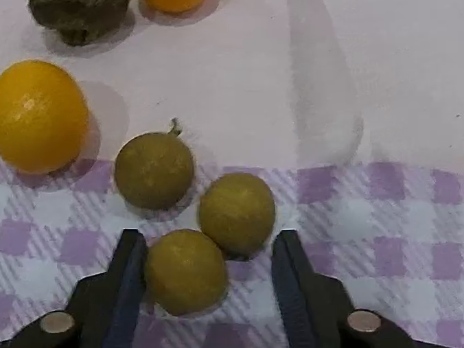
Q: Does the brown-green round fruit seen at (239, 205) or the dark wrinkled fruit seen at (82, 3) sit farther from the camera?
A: dark wrinkled fruit
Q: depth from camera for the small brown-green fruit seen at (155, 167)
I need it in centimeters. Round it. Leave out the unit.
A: 13
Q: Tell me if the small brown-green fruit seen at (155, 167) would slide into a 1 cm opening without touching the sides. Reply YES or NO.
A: NO.
